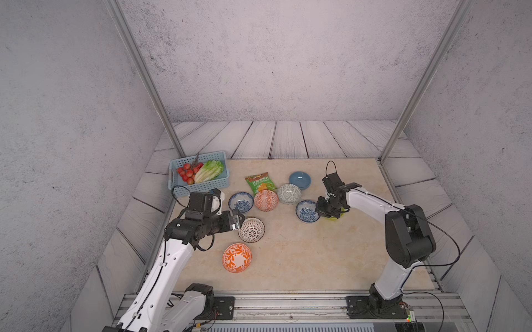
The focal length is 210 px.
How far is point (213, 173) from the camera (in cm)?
110.4
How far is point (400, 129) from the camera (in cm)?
108.2
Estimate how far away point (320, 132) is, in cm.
113.0
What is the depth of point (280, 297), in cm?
78.1
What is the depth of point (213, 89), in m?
0.955
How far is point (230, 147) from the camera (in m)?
1.216
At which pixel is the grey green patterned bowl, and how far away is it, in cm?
(289, 193), 106.3 cm
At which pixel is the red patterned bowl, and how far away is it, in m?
(265, 200), 1.037 m
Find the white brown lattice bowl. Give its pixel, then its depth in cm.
(251, 230), 93.0 cm
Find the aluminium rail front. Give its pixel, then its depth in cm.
(270, 311), 74.3 cm
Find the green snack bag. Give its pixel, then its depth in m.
(262, 181), 1.077 m
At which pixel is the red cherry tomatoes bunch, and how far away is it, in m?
(187, 172), 1.123 m
